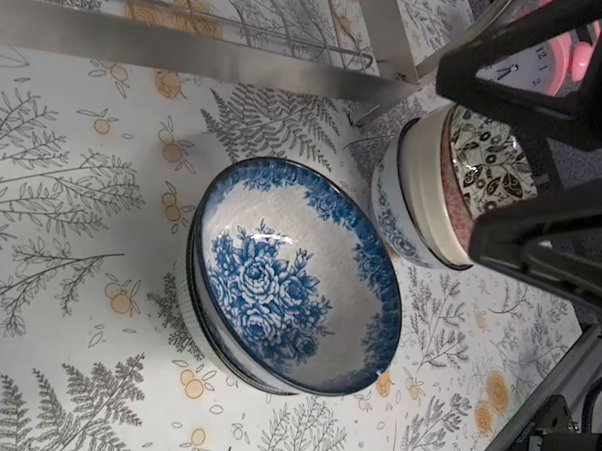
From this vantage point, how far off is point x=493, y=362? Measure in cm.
47.4 centimeters.
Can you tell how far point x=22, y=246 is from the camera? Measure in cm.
21.0 centimeters.
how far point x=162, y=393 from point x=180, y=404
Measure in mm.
12 millimeters.
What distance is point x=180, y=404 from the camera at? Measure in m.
0.239 meters.
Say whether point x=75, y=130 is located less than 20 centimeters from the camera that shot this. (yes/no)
No.
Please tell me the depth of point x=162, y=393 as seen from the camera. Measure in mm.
234 millimeters.
